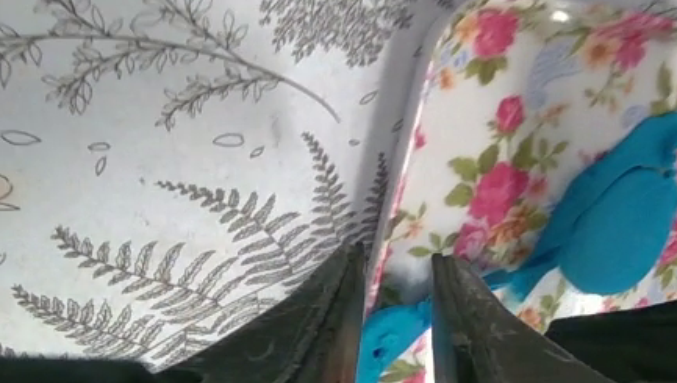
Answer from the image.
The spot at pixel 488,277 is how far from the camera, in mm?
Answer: About 256 mm.
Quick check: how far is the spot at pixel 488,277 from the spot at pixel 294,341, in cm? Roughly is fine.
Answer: About 18 cm, straight-line.
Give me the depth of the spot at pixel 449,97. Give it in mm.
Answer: The camera is 213 mm from the spot at pixel 449,97.
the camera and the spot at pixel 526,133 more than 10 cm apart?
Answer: Yes.
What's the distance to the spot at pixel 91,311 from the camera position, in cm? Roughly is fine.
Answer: Close to 20 cm.
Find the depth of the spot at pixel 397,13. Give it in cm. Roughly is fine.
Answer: 20 cm or so.
